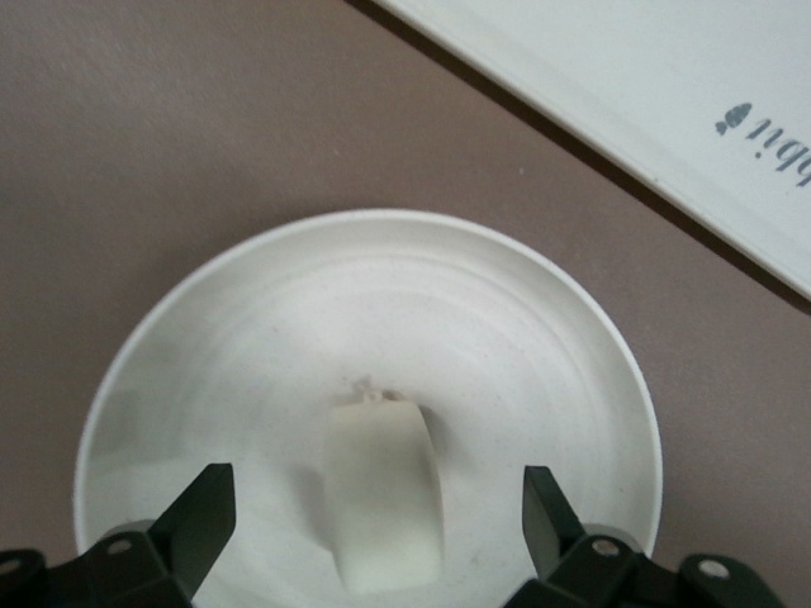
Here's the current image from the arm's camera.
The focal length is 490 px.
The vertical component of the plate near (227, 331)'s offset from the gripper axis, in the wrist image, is five centimetres up.
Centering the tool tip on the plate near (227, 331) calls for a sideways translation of five centimetres left.
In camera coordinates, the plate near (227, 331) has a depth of seventeen centimetres.
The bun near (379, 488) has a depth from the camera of sixteen centimetres.
